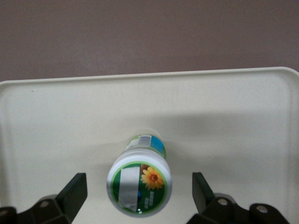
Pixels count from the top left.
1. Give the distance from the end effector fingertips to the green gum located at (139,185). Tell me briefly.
The separation between the fingertips and the green gum located at (139,185) measures 1.2 centimeters.
